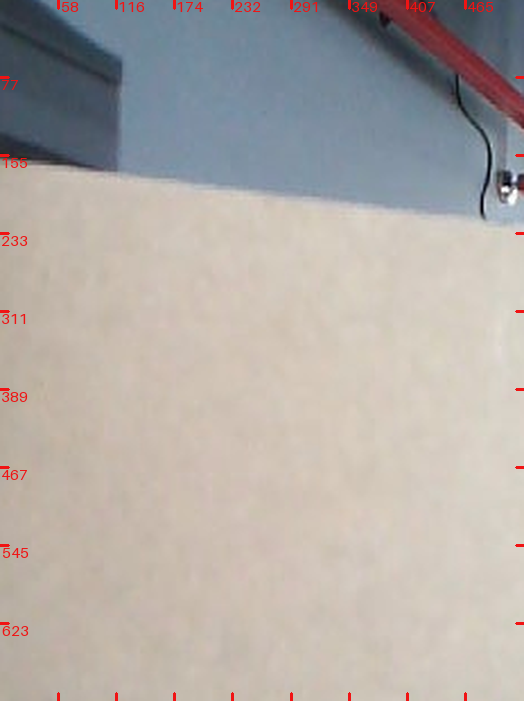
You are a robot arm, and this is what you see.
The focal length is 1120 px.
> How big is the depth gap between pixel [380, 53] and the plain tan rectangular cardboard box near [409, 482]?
2093 mm.
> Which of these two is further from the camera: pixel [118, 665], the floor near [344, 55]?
The floor near [344, 55].
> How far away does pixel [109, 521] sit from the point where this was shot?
83 mm.
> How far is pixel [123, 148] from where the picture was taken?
1615 mm.
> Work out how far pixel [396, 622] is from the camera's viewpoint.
84 mm.
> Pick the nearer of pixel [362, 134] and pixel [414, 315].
Pixel [414, 315].
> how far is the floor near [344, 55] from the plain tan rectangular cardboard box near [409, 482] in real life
2070 mm.
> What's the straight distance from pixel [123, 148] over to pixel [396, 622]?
1574 mm.
